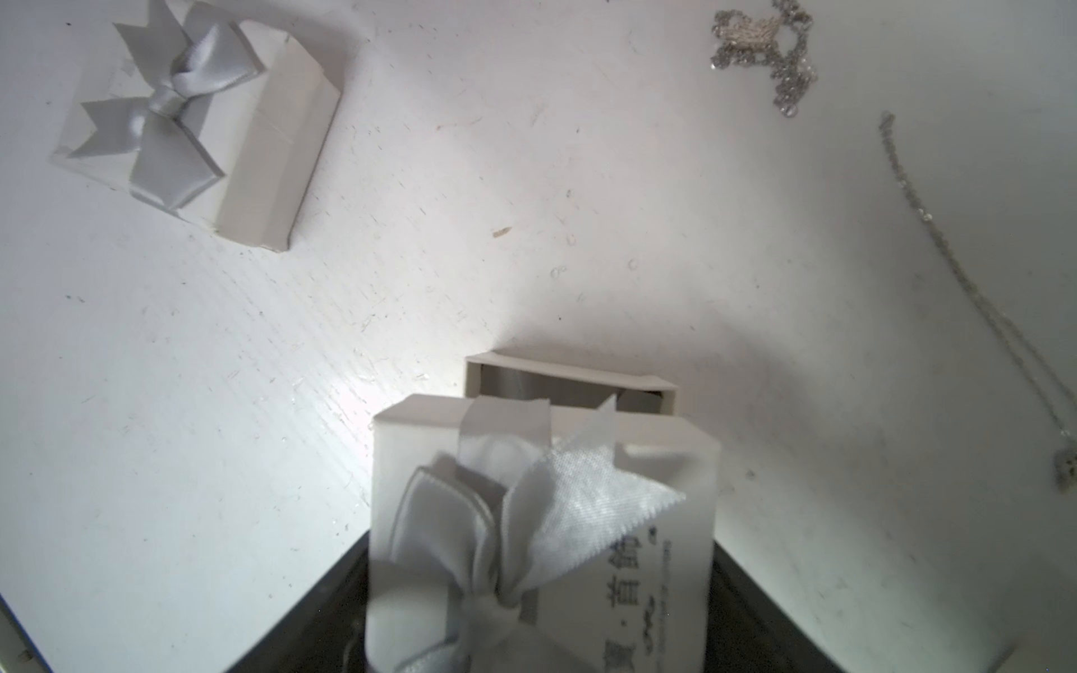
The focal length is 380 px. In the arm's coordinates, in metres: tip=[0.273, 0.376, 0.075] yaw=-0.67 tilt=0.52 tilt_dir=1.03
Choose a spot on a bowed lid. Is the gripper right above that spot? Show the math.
Bowed lid: pixel (671, 466)
Where the gripper would land: (538, 548)
Gap right in the image ≈ 0.030 m
Gap up in the image ≈ 0.024 m
Image right, in the arm's axes = (cos(yaw), sin(yaw)) = (cos(-0.67), sin(-0.67)) = (0.784, -0.621)
Image up, in the arm's axes = (-sin(yaw), cos(yaw)) = (0.621, 0.784)
Move = gap right × image right + gap up × image up = 0.030 × (0.784, -0.621) + 0.024 × (0.621, 0.784) = (0.038, 0.000) m
Target = tip + move = (0.273, 0.376) + (0.038, 0.000) = (0.311, 0.376) m
Length of the move = √(0.038² + 0.000²) = 0.038 m
Lined up (within 0.02 m)? 0.038 ≥ 0.02, so no
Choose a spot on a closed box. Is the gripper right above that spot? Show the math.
Closed box: pixel (262, 152)
Where the gripper would land: (538, 548)
Gap right in the image ≈ -0.106 m
Gap up in the image ≈ 0.115 m
Image right, in the arm's axes = (cos(yaw), sin(yaw)) = (cos(-0.67), sin(-0.67)) = (0.784, -0.621)
Image up, in the arm's axes = (-sin(yaw), cos(yaw)) = (0.621, 0.784)
Move = gap right × image right + gap up × image up = -0.106 × (0.784, -0.621) + 0.115 × (0.621, 0.784) = (-0.012, 0.156) m
Target = tip + move = (0.273, 0.376) + (-0.012, 0.156) = (0.261, 0.532) m
Length of the move = √((-0.012)² + 0.156²) = 0.156 m
Lined up (within 0.02 m)? 0.156 ≥ 0.02, so no
